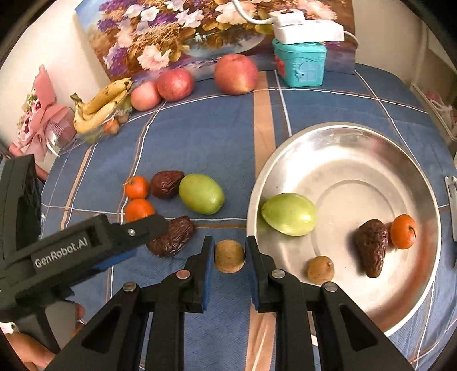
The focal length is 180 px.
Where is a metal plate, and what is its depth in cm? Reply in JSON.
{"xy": [342, 148], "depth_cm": 16.9}
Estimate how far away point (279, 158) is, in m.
0.163
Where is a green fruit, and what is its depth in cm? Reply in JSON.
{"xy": [288, 214], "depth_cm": 13.3}
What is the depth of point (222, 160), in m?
0.212
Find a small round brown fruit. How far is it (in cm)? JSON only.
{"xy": [230, 256], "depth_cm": 11.2}
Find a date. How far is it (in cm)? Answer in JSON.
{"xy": [371, 251], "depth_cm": 11.0}
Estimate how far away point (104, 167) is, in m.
0.286
